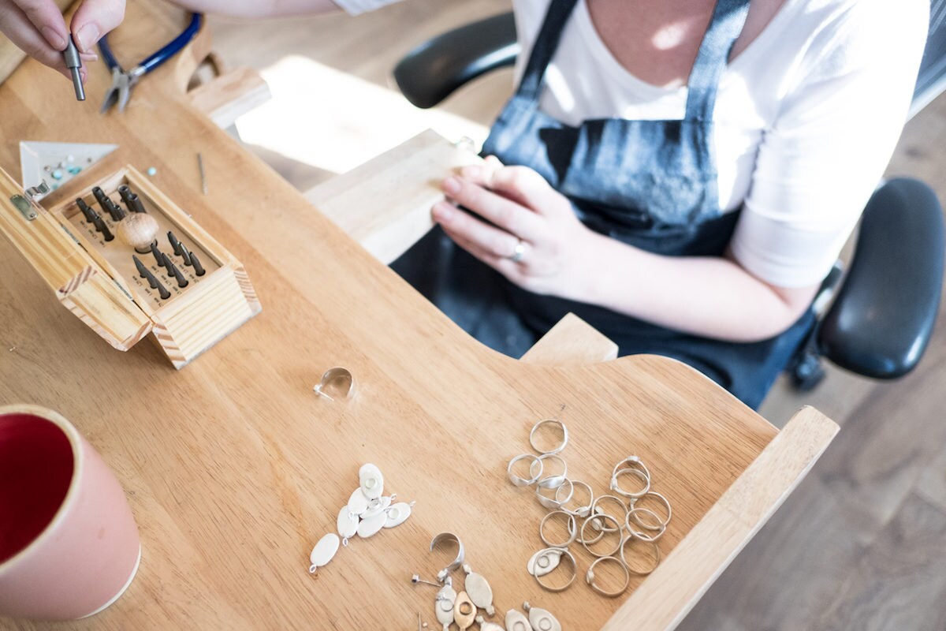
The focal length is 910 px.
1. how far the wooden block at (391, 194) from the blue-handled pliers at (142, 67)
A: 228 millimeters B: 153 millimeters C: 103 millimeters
A
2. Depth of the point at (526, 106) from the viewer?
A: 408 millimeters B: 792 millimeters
B
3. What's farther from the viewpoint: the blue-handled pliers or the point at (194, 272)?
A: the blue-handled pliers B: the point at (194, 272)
A
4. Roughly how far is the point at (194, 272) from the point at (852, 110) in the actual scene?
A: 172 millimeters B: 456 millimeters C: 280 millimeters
B
